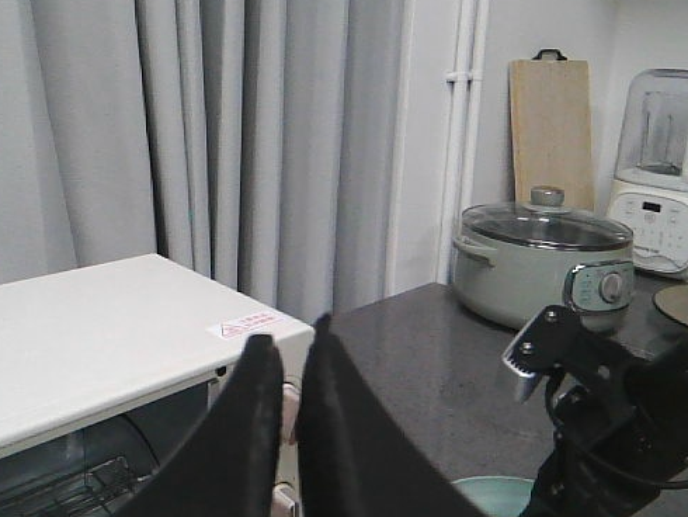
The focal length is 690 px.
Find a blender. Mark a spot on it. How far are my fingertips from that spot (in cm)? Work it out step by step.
Where the fingertips would meet: at (293, 383), depth: about 11.6 cm
Blender: at (677, 174), depth: about 121.6 cm
Forward = object depth - fingertip depth = 121.6 - 11.6 = 110.0 cm
Right of the fingertips: about 66.5 cm
Down from the fingertips: about -5.4 cm
Distance = sqrt(forward^2 + right^2 + down^2) = sqrt(110.0^2 + 66.5^2 + (-5.4)^2) = 128.7 cm
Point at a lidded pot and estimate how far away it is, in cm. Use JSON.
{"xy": [541, 259], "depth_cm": 90.6}
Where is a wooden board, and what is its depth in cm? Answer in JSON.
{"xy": [552, 129], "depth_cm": 128.8}
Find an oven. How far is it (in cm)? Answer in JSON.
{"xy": [28, 357], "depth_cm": 40.8}
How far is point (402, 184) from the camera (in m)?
1.086
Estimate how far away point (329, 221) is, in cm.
98.2
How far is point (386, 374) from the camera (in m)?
0.815
